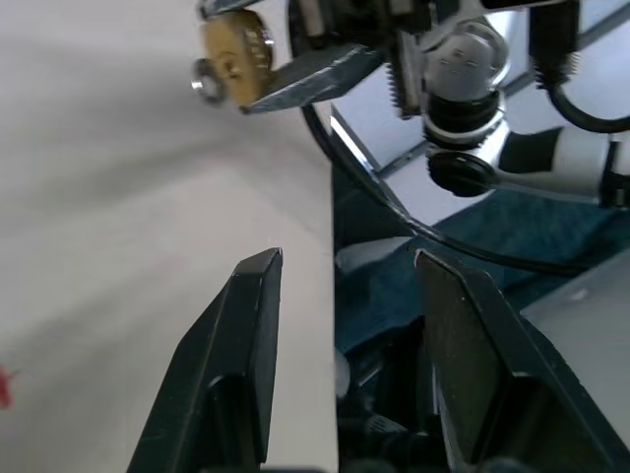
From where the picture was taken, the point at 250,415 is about 65 millimetres away.
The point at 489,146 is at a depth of 330 millimetres.
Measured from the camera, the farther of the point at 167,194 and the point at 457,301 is the point at 167,194.
